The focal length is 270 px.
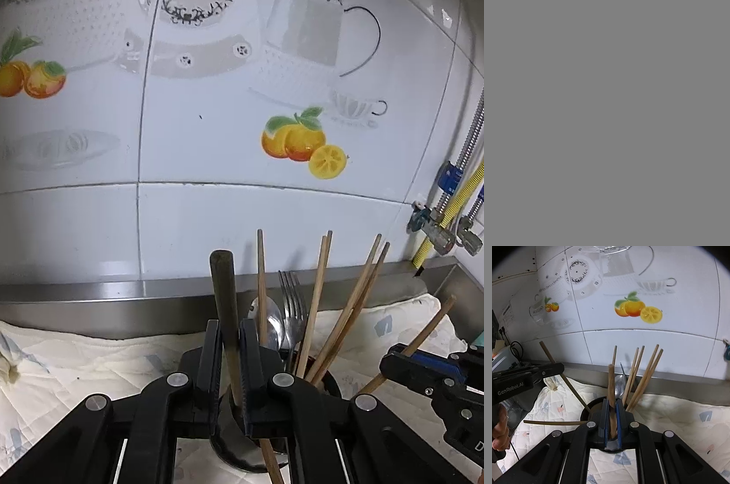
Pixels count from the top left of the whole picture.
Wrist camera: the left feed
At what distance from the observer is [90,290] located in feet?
0.792

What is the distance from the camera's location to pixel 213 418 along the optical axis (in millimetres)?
69

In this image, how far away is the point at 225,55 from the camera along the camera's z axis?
0.547 ft

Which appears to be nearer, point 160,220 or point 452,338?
point 160,220

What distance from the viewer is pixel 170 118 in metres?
0.186

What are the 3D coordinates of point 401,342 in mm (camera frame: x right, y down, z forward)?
(289, 175, 399)

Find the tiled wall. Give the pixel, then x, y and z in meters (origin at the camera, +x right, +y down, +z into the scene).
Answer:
(188, 150), at (-0.042, -0.075, 0.207)

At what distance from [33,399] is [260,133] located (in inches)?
15.14

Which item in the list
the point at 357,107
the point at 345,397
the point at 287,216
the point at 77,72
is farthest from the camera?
the point at 345,397

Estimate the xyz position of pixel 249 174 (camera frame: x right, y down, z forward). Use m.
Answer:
(0.007, -0.060, 0.238)

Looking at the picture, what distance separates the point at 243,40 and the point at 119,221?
18.5 cm

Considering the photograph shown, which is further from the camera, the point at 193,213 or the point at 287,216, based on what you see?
the point at 287,216

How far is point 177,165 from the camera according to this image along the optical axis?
212mm

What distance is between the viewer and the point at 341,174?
0.880 ft

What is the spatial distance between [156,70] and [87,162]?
0.294 ft

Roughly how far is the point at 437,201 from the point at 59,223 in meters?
0.501

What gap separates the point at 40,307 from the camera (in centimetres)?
21.5

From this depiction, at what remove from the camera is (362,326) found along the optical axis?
385 millimetres
